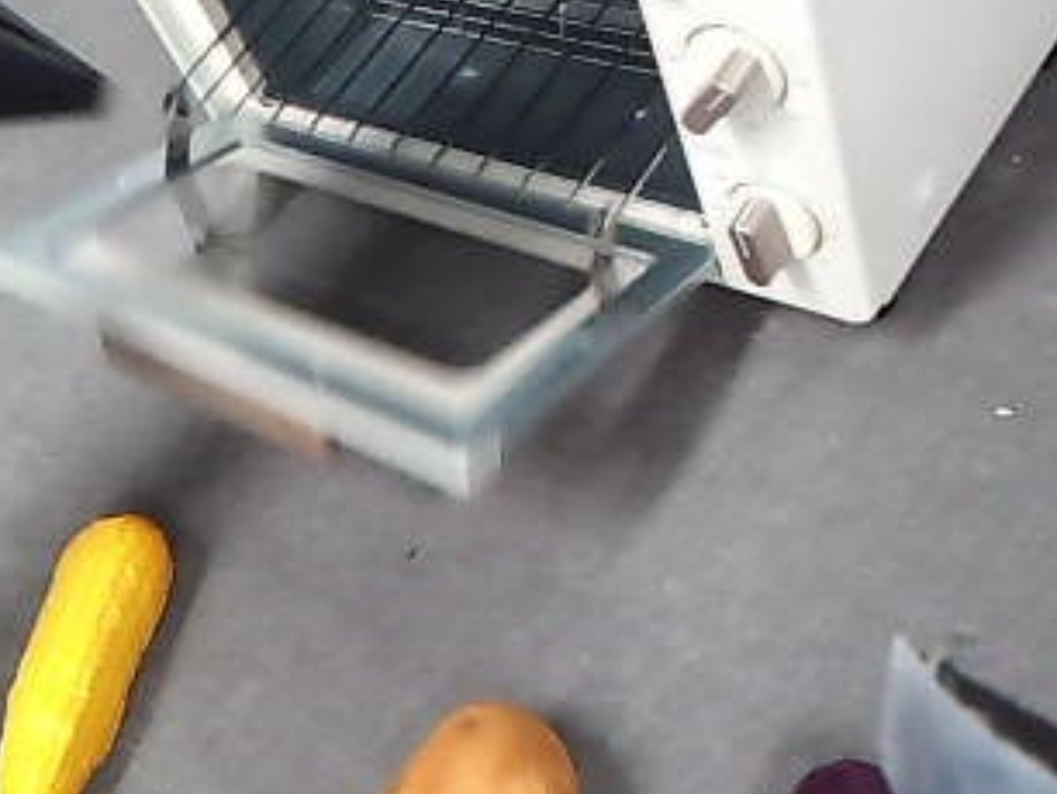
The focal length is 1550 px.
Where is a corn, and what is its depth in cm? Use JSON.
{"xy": [105, 605], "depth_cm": 62.7}
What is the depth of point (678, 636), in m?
0.568
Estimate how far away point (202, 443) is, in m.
0.709
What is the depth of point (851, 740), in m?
0.522
